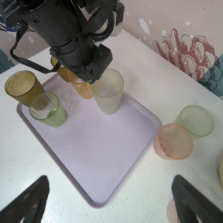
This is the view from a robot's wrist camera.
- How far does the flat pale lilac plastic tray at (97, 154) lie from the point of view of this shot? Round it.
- approx. 34 centimeters
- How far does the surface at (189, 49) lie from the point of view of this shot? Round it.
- approx. 41 centimeters
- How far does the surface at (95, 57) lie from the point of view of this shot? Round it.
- approx. 22 centimeters
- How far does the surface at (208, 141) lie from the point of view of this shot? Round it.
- approx. 35 centimeters
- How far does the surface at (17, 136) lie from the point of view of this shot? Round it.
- approx. 37 centimeters
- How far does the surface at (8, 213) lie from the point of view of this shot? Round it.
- approx. 6 centimeters
